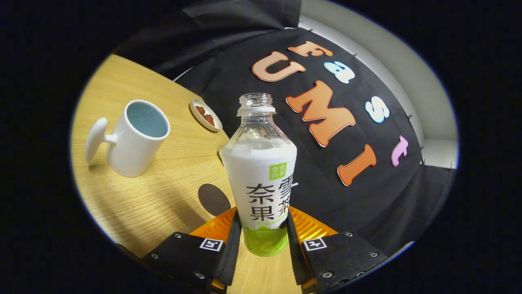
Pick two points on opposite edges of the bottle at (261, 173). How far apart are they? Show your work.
Physical span ≈ 4.9 cm
Edge pixels: (230, 183), (294, 164)
Apparent span = √((294 − 230)² + (183 − 164)²) = 67 px
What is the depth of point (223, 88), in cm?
66.7
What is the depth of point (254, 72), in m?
0.64
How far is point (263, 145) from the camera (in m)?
0.08
